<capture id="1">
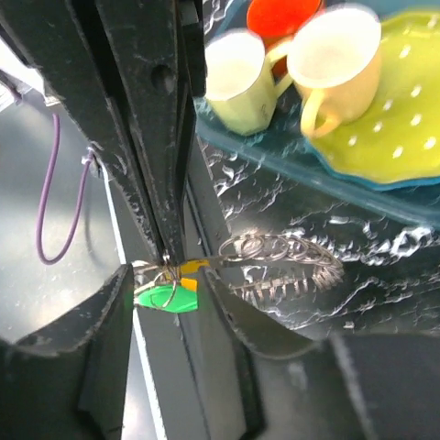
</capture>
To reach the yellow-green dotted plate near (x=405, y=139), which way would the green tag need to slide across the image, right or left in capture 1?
right
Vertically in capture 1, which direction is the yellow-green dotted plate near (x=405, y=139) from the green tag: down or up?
up
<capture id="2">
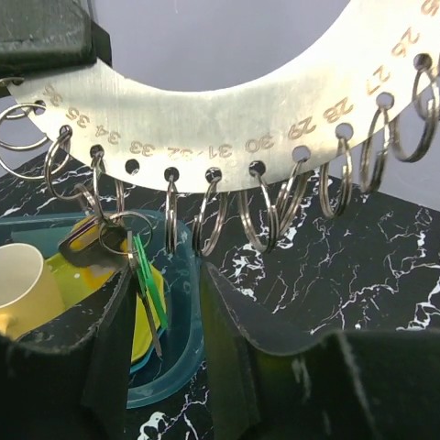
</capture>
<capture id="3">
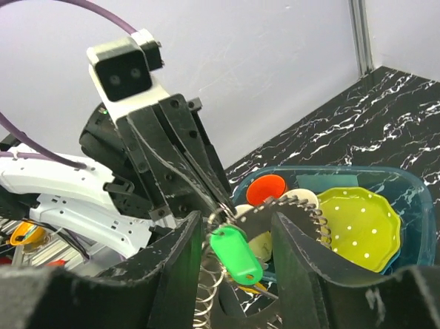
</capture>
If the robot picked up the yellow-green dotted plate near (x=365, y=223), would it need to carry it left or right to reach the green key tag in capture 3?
left
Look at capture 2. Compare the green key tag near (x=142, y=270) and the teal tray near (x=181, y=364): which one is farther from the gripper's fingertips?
teal tray
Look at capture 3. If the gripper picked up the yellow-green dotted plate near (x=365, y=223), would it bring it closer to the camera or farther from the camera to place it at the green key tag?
closer
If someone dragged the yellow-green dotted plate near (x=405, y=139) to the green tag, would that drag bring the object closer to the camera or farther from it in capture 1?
closer
